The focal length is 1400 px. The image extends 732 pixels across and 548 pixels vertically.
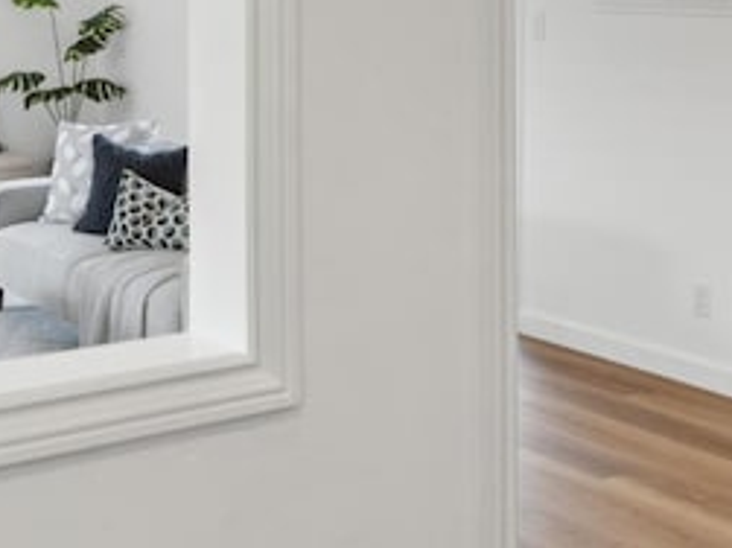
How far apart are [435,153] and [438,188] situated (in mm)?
53

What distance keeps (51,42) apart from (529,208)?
4496 millimetres

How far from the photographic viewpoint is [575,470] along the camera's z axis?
4.33 metres

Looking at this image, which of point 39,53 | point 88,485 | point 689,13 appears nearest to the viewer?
point 88,485

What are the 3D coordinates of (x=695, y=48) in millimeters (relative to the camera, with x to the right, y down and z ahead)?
(1201, -827, 5090)

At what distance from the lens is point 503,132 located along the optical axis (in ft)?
6.97

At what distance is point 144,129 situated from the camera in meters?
6.04

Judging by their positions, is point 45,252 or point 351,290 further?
point 45,252

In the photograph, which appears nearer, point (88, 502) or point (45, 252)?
point (88, 502)

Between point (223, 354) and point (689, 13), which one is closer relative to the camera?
point (223, 354)

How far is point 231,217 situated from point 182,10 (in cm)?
682

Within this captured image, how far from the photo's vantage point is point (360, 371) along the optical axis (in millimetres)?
2059

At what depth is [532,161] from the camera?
5.80 meters

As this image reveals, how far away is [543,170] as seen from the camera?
5760 millimetres

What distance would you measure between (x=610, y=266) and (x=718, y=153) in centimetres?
69

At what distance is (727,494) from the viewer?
4.15 meters

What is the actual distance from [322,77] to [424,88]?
0.57ft

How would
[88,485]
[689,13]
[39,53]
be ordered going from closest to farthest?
[88,485] < [689,13] < [39,53]

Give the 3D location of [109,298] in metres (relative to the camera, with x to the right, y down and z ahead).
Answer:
(-0.91, 0.09, 4.94)

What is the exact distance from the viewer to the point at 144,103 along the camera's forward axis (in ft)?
29.6

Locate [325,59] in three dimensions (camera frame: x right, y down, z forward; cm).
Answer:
(-6, -30, 196)

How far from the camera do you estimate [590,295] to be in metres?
5.64

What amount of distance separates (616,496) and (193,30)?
8.24 feet
